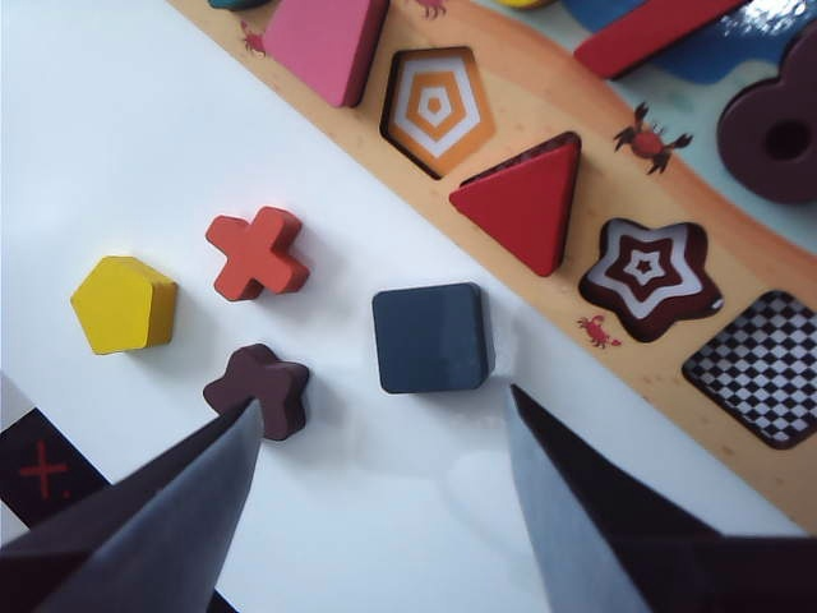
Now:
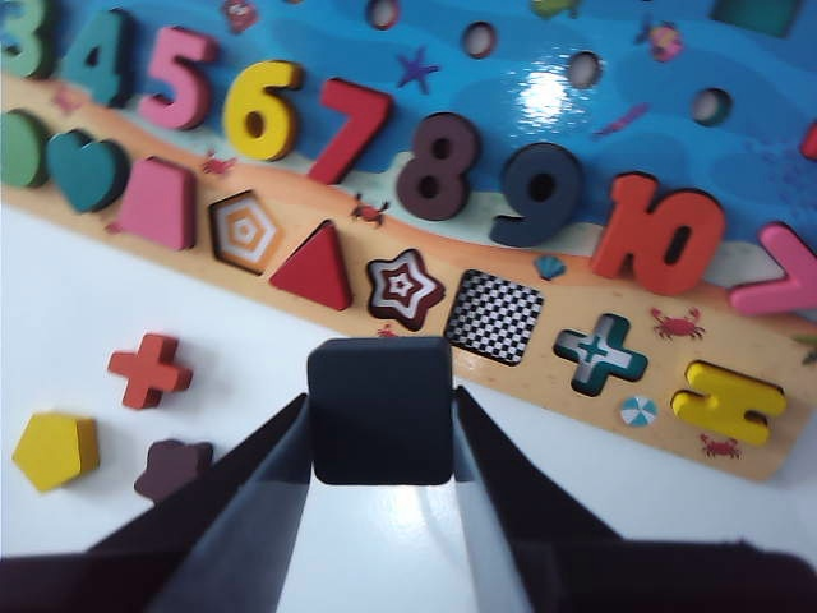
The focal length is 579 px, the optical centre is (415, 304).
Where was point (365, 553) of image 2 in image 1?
[456, 578]
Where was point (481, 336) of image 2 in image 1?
[741, 386]
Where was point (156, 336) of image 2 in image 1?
[276, 213]
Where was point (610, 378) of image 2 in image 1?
out of view
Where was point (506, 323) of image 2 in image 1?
[792, 385]
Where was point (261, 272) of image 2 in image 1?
[439, 176]
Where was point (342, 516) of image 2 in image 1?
[442, 525]
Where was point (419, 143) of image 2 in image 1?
[811, 55]
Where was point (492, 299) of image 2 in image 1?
[789, 343]
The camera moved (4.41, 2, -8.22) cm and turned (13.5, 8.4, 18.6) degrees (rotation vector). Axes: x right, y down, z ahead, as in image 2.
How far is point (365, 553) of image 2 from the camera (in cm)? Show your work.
In image 1: (456, 578)
Lens distortion: small
Corrected for the turn = (456, 578) rotated by (-13.5, -8.4, -18.6) degrees = (493, 744)
Disparity in y = 744 − 553 = 191 px
Pixels from centre = 744 − 304 = 440 px
Depth = (focal length × move down − pixels from centre × move ahead) ÷ disparity = (579 × 2 − 440 × (-8.22)) ÷ 191 = (1158 − (-3616.8)) ÷ 191 = 4774.8 ÷ 191 = 25.0 cm
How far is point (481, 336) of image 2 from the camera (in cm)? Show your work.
In image 1: (741, 386)
Lens distortion: small
Corrected for the turn = (741, 386) rotated by (-13.5, -8.4, -18.6) degrees = (678, 424)
Disparity in x = 678 − 481 = 197 px
Pixels from centre = 678 − 415 = 263 px
Depth = (focal length × move right − pixels from centre × move ahead) ÷ disparity = (579 × 4.41 − 263 × (-8.22)) ÷ 197 = (2553.39 − (-2161.86)) ÷ 197 = 4715.25 ÷ 197 = 23.9 cm
